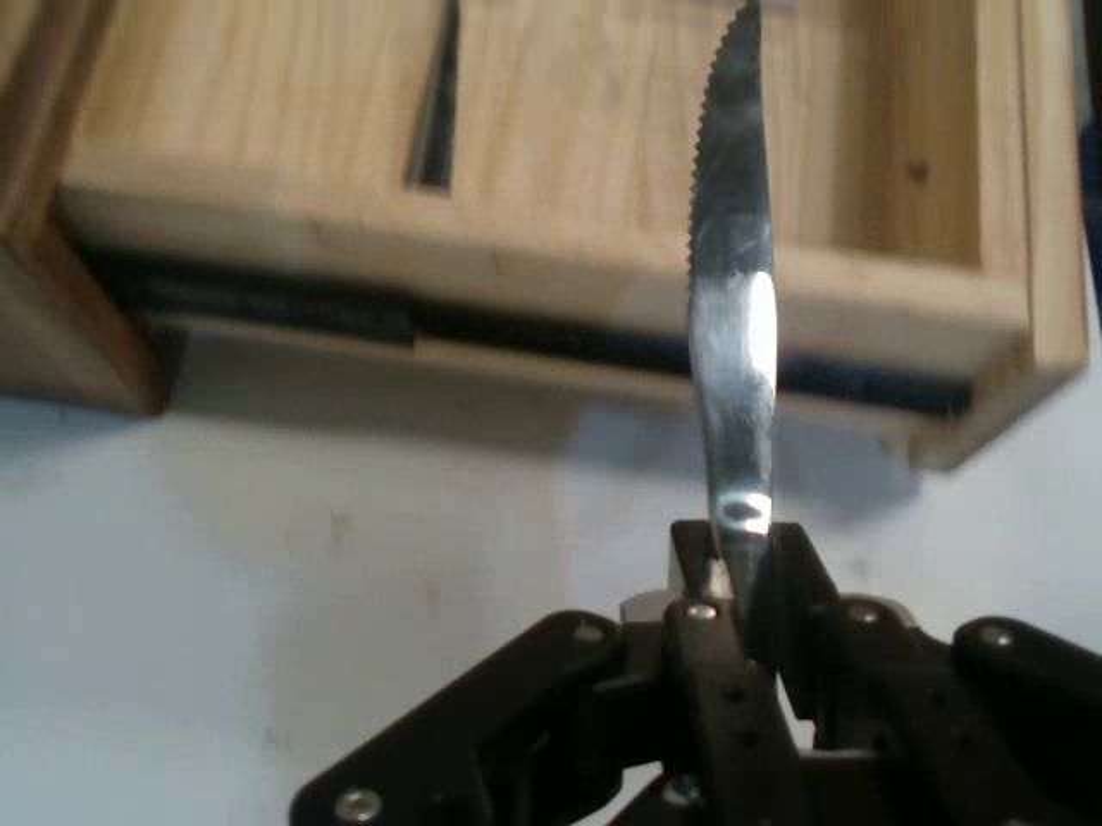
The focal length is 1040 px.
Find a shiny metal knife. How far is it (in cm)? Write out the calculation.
Location: (732, 296)
Edges: (691, 308), (775, 308)
Size in the image = 775 - 691 = 84 px
Physical size: about 1.4 cm
Distance = focal length * physical size / size in the image = 1040 * 1.4 / 84 = 17.3 cm
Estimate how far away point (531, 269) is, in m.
0.322
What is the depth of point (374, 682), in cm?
37.4
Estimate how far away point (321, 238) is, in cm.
32.4
